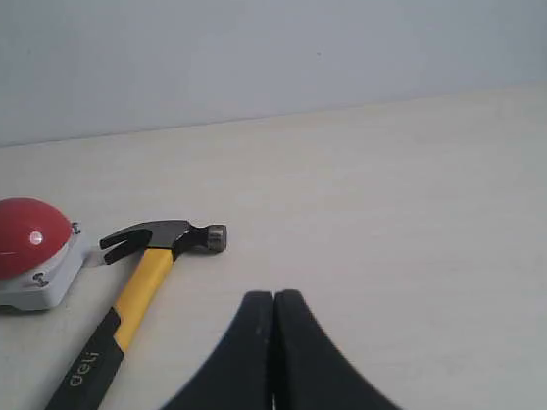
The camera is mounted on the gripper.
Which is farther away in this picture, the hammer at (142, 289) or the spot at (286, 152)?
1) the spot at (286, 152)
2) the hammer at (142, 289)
1) the spot at (286, 152)

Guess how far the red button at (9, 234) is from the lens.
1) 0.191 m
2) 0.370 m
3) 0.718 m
2) 0.370 m

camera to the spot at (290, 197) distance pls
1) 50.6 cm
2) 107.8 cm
1) 50.6 cm

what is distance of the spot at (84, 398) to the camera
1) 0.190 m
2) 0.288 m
2) 0.288 m

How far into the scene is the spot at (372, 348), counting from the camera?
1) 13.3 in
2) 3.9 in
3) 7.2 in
1) 13.3 in

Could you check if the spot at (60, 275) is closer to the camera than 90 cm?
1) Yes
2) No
1) Yes

